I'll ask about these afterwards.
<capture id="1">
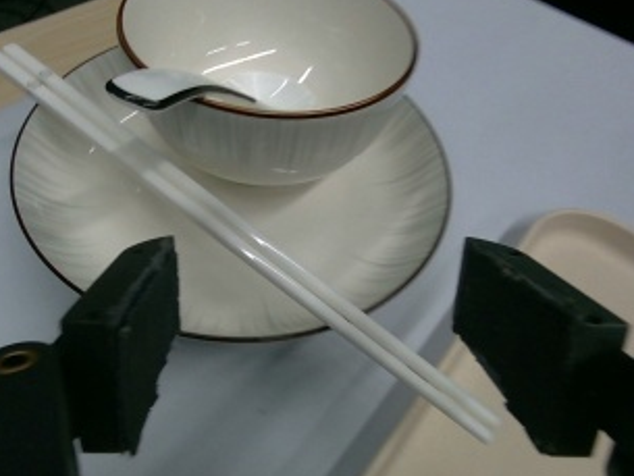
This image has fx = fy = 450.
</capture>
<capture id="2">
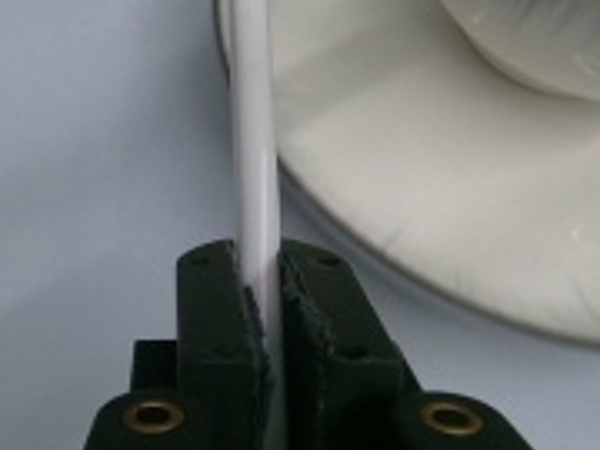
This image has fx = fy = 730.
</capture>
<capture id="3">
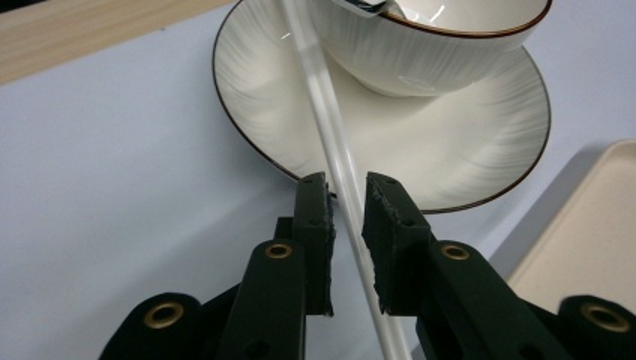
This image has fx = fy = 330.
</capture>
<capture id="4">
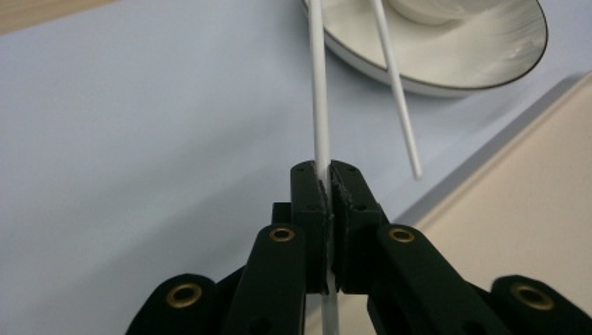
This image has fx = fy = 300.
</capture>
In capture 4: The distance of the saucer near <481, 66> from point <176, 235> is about 23.4 centimeters.
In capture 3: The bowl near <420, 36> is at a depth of 12.5 centimeters.
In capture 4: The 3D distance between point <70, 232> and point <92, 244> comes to 1.4 centimeters.
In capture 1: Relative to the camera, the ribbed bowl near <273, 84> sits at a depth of 21.3 centimeters.
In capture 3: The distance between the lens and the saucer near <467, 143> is 18.3 centimeters.
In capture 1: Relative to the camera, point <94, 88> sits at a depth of 20.5 centimeters.
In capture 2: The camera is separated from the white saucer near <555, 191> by 21.0 centimeters.
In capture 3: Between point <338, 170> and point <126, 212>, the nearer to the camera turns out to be point <338, 170>.
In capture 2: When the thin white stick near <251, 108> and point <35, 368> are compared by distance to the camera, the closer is the thin white stick near <251, 108>.
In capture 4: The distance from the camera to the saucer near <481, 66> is 22.0 centimeters.
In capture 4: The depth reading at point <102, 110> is 18.4 centimeters.
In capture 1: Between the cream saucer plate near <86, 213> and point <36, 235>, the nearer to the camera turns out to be point <36, 235>.
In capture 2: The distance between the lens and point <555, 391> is 18.9 centimeters.
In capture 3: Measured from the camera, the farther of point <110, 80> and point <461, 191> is point <110, 80>.
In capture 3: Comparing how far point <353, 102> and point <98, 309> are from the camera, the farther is point <353, 102>.
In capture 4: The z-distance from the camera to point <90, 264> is 14.8 centimeters.
